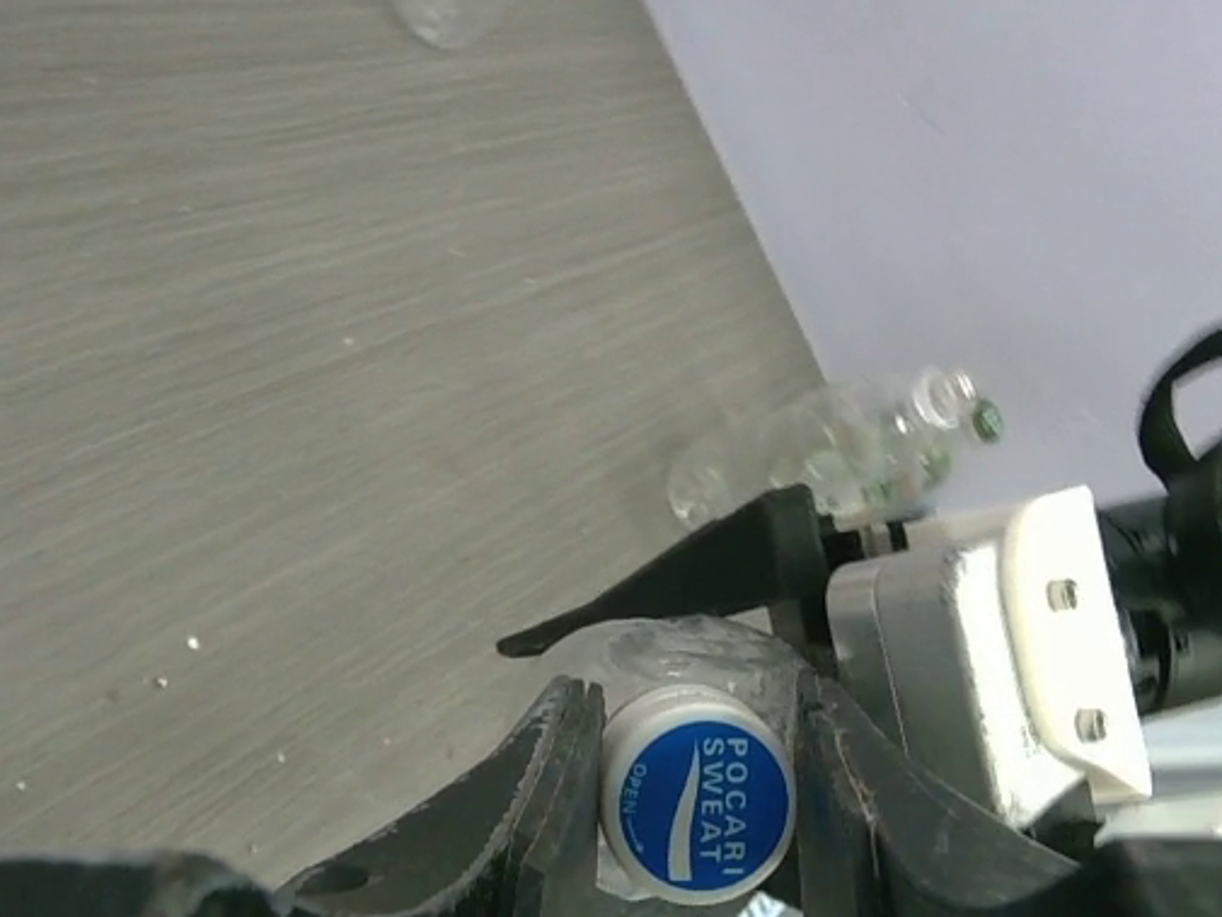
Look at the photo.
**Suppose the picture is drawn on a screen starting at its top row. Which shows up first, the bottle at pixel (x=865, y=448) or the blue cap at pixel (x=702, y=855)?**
the bottle

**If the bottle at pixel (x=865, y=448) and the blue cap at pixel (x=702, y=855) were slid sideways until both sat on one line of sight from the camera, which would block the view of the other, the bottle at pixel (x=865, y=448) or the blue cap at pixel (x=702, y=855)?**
the blue cap

